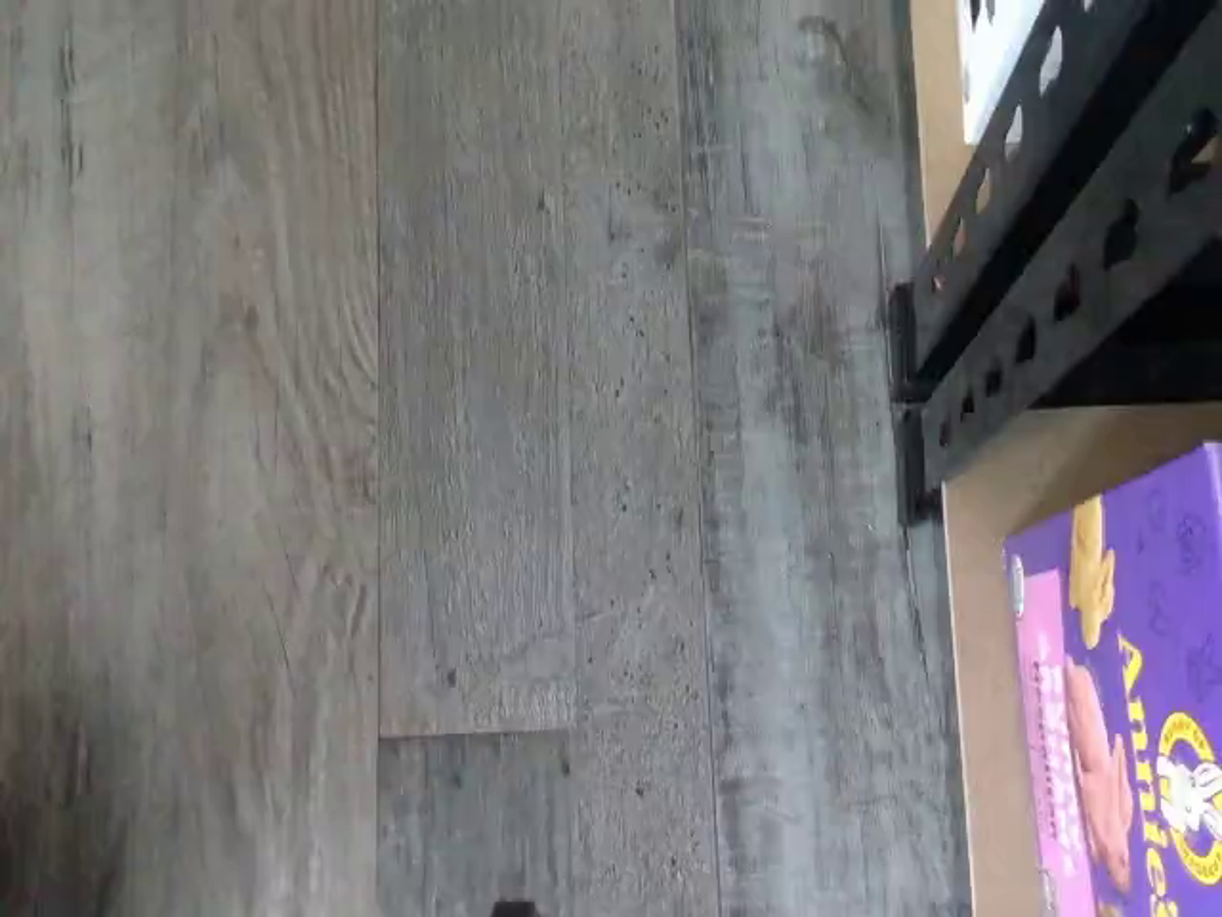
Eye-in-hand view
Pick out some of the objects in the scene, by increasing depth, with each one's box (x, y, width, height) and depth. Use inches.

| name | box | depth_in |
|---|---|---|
| black metal shelving unit | [888, 0, 334, 522] | 10.1 |
| purple cracker box | [1004, 443, 218, 474] | 10.9 |

